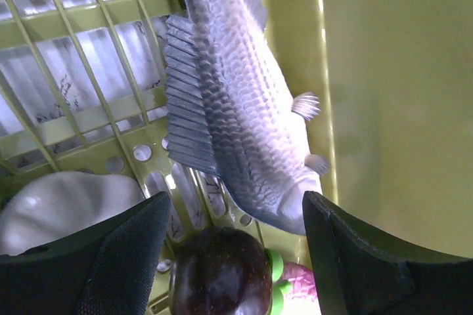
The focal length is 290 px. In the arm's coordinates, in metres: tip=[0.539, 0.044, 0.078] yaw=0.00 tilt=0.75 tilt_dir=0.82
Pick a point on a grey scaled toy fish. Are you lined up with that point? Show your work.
Grey scaled toy fish: at (236, 138)
Where the gripper would land if lowered vertically: (231, 192)
Error right in the picture ≈ 0.002 m
Error up in the picture ≈ 0.031 m
Picture right, in the arm's axes = (cos(yaw), sin(yaw)) = (cos(0.00), sin(0.00)) = (1.000, 0.000)
Picture up, in the arm's axes = (-sin(yaw), cos(yaw)) = (0.000, 1.000)
Move = error right · picture right + error up · picture up = 0.002 · (1.000, 0.000) + 0.031 · (0.000, 1.000) = (0.002, 0.031) m
New position = tip + move = (0.539, 0.044) + (0.002, 0.031) = (0.541, 0.075) m
Length of the move = √(0.002² + 0.031²) = 0.031 m
Lined up (within 0.02 m)? 0.031 ≥ 0.02, so no
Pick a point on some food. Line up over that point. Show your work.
Food: at (221, 279)
Where the gripper would land if lowered vertically: (231, 192)
Error right in the picture ≈ -0.017 m
Error up in the picture ≈ -0.037 m
Picture right, in the arm's axes = (cos(yaw), sin(yaw)) = (cos(0.00), sin(0.00)) = (1.000, 0.000)
Picture up, in the arm's axes = (-sin(yaw), cos(yaw)) = (0.000, 1.000)
Move = error right · picture right + error up · picture up = -0.017 · (1.000, 0.000) + (-0.037) · (0.000, 1.000) = (-0.017, -0.037) m
New position = tip + move = (0.539, 0.044) + (-0.017, -0.037) = (0.522, 0.007) m
Length of the move = √((-0.017)² + (-0.037)²) = 0.041 m
Lined up to begin with (within 0.02 m)? 0.041 ≥ 0.02, so no
